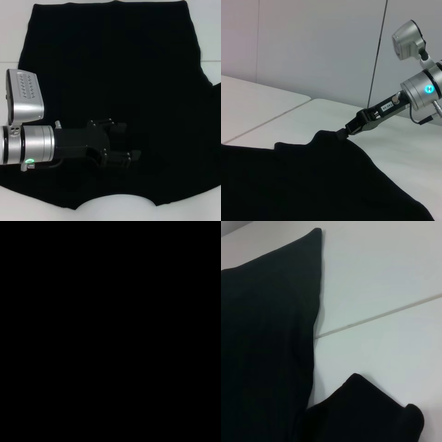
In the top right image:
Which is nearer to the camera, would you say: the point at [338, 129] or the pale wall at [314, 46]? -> the point at [338, 129]
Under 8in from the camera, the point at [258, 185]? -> no
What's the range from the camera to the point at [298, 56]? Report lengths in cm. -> 86.1cm
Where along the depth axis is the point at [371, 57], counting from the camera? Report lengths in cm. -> 80.1cm
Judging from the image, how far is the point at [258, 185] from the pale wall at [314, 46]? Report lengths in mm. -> 544mm
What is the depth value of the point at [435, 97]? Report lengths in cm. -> 45.6cm
